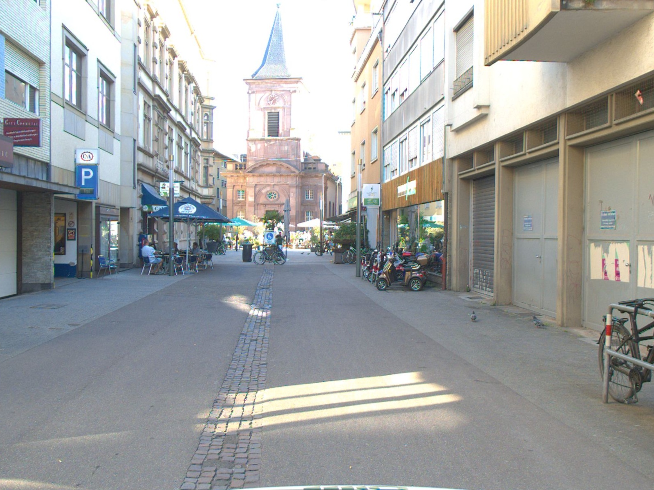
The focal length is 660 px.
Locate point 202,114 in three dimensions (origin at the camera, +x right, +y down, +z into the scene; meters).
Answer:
(-10.59, -10.59, 56.07)

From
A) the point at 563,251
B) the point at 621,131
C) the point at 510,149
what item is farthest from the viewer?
the point at 510,149

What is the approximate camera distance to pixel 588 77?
1075 cm

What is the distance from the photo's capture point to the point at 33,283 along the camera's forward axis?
1804 centimetres

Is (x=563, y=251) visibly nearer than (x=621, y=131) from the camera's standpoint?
No

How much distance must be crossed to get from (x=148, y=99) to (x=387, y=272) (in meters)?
18.2

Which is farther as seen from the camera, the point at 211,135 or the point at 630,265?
the point at 211,135

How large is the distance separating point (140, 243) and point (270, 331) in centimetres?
2008

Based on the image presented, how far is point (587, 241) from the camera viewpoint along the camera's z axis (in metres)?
11.8

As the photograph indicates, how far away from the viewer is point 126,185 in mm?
27158

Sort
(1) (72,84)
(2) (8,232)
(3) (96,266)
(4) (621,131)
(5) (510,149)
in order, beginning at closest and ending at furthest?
(4) (621,131) → (5) (510,149) → (2) (8,232) → (1) (72,84) → (3) (96,266)

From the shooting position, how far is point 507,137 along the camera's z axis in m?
15.0

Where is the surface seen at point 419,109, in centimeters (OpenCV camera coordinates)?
(326, -459, 2339)

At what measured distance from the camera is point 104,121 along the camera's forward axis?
972 inches

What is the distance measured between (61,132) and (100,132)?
14.1ft

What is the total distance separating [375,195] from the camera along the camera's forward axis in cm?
3114

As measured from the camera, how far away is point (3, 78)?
15028 mm

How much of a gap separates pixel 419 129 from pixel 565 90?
471 inches

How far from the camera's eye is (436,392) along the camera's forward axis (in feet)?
22.5

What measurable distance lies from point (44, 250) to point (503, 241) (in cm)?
1218

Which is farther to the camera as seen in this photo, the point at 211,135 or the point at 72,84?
the point at 211,135

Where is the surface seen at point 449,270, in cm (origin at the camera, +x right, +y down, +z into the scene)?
(359, 72, 1942)

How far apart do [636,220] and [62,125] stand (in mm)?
15890
